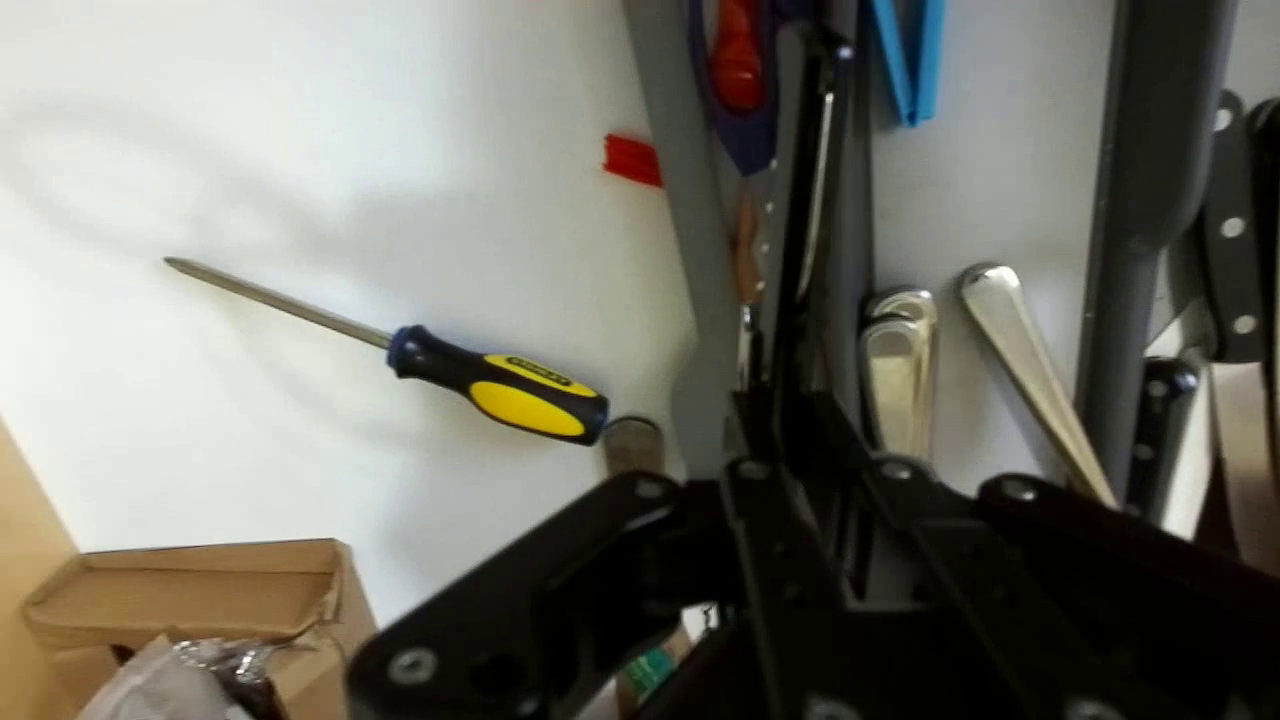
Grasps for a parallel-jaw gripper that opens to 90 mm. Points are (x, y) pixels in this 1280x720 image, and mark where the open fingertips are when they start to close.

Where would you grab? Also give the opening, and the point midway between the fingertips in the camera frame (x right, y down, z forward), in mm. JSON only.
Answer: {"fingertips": [[486, 425], [516, 334]], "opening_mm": 48, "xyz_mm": [-63, 8, 317]}

